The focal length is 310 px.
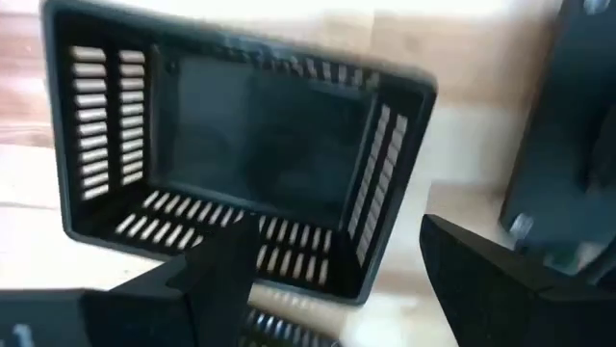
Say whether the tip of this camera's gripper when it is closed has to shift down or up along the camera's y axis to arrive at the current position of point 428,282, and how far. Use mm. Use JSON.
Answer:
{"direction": "down", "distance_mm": 55}

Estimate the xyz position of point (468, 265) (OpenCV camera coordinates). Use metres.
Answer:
(0.039, 0.023, 0.078)

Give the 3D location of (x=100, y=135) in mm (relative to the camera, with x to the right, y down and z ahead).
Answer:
(-106, -20, 155)

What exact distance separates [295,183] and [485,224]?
4.77 inches

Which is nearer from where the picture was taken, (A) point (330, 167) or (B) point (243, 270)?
(B) point (243, 270)

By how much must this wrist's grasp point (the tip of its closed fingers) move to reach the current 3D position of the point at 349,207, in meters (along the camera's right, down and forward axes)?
(0.013, 0.001, 0.085)

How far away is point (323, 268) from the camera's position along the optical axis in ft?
0.567

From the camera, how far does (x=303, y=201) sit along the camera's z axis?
0.649ft

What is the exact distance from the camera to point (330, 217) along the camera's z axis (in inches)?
7.89

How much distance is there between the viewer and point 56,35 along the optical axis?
0.124 meters

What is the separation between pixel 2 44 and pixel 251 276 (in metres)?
0.206

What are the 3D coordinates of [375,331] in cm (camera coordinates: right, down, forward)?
(4.7, 11.5, 23.1)

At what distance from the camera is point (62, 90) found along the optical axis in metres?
0.131

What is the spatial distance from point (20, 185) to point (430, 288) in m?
0.286

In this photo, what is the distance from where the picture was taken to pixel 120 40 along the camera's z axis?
15.2 cm

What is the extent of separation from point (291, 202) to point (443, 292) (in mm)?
121

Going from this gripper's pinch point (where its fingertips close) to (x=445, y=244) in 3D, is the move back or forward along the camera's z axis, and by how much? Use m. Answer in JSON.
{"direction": "back", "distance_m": 0.021}

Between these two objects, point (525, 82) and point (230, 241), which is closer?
point (230, 241)

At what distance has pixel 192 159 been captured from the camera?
193 mm

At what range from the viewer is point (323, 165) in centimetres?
18.8

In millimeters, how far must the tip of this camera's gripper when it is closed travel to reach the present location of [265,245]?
81

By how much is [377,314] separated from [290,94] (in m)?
0.165

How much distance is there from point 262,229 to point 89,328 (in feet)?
0.510

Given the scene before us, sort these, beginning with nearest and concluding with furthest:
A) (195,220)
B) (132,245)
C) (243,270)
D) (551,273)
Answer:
1. (551,273)
2. (243,270)
3. (132,245)
4. (195,220)

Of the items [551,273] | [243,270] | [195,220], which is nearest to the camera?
[551,273]

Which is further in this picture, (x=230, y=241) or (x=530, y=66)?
(x=530, y=66)

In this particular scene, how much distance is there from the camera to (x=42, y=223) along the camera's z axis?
8.62 inches
